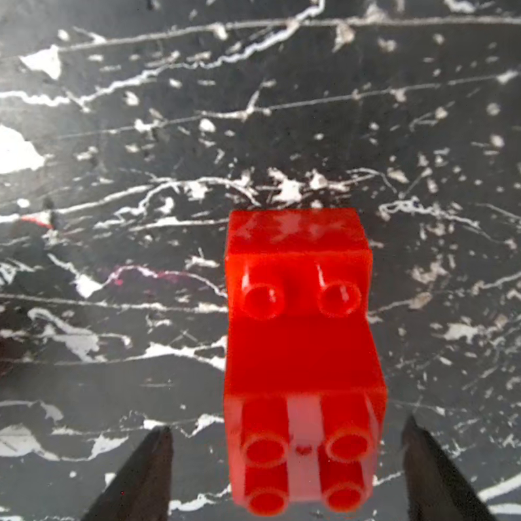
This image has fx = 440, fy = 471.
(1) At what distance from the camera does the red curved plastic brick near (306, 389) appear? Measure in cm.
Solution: Looks like 8.5 centimeters.
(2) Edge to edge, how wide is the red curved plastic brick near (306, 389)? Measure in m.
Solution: 0.031 meters
